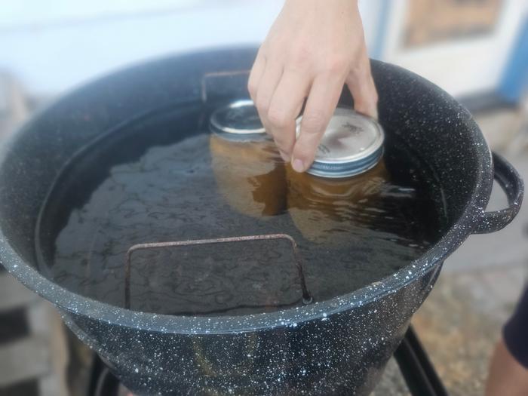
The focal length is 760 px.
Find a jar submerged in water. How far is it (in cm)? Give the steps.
Position in the image: (339, 180)
Edges: (313, 240), (366, 117)
Span in pixels = √((366 - 313)² + (240 - 117)²) = 134 px
True span ≈ 11.9 cm
Depth = focal length · true span / span in pixels = 760 · 11.9 / 134 = 67.5 cm
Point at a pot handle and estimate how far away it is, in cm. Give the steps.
Position in the image: (511, 194)
Edges: (494, 231), (511, 164)
Span in pixels = √((511 - 494)² + (231 - 164)²) = 69 px
True span ≈ 5.6 cm
Depth = focal length · true span / span in pixels = 760 · 5.6 / 69 = 61.7 cm
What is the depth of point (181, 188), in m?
0.693
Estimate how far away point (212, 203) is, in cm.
67.1
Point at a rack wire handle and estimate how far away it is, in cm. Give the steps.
Position in the image: (210, 241)
Edges: (126, 259), (299, 255)
Span in pixels = √((299 - 126)² + (259 - 255)²) = 173 px
True span ≈ 13.2 cm
Depth = focal length · true span / span in pixels = 760 · 13.2 / 173 = 58.0 cm
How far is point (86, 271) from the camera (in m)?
0.629
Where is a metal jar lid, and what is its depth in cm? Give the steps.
Position in the image: (348, 145)
Edges: (314, 175), (375, 121)
Span in pixels = √((375 - 314)² + (175 - 121)²) = 81 px
True span ≈ 7.3 cm
Depth = focal length · true span / span in pixels = 760 · 7.3 / 81 = 68.5 cm
